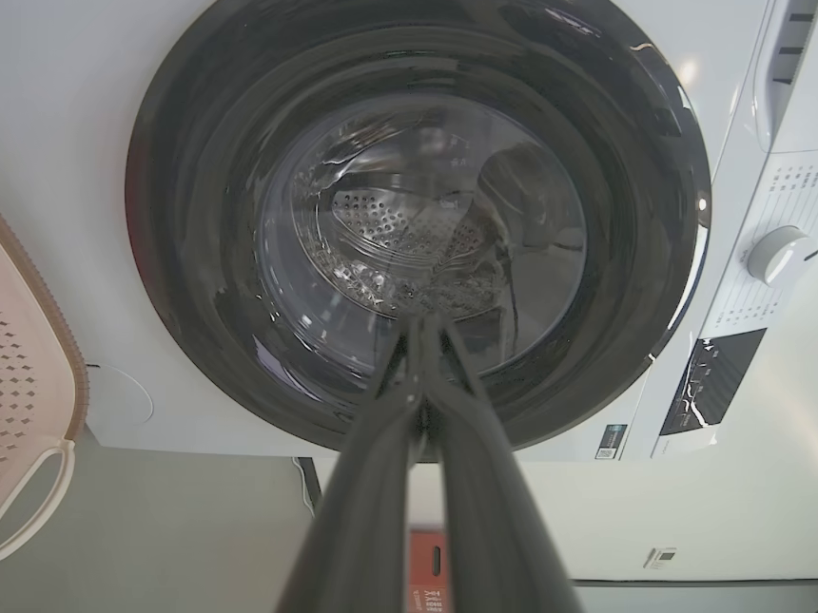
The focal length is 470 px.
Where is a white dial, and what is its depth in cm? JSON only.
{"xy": [781, 253], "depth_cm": 43.3}
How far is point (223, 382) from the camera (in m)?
0.49
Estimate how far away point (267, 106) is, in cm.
36.8
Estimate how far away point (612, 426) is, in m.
0.58
